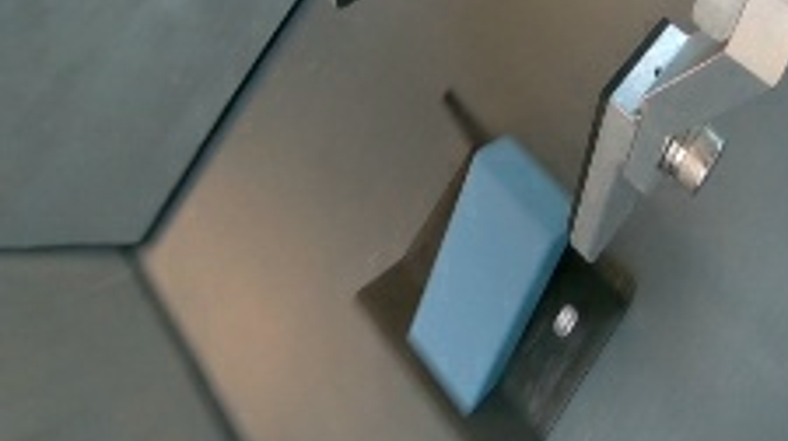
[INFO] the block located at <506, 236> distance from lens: 25.7 cm
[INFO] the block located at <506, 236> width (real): 5.4 cm
